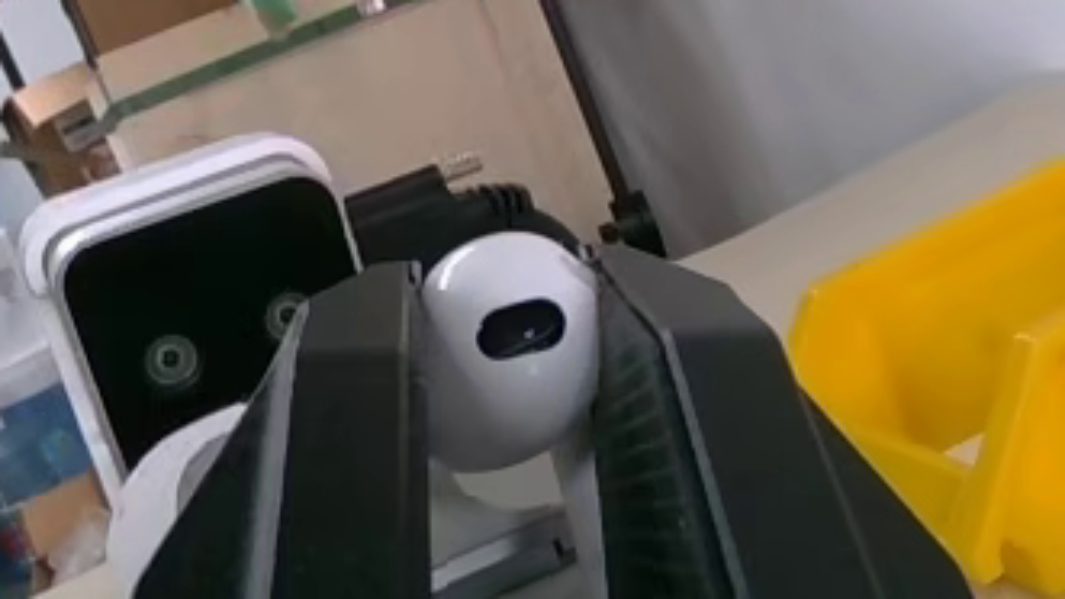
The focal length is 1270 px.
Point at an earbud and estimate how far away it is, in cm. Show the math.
Location: (506, 301)
Opposite edges: (508, 233), (508, 465)
Apparent span = 465 - 233 = 232 px
Actual span ≈ 1.7 cm
Depth = focal length × actual span / apparent span = 1270 × 1.7 / 232 = 9.3 cm
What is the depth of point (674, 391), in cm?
7.4
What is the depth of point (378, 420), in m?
0.071
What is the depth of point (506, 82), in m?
1.288
